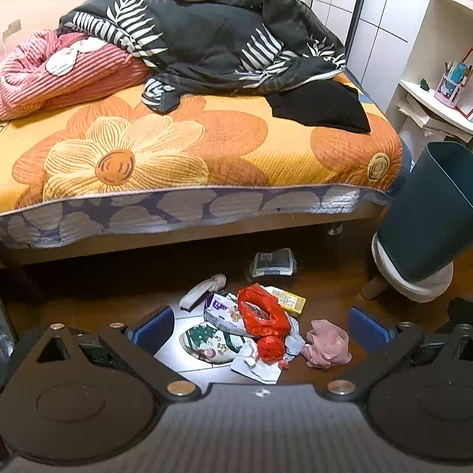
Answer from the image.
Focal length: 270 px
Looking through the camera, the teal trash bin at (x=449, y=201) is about 16 inches away.
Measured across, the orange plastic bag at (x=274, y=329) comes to 4 inches.
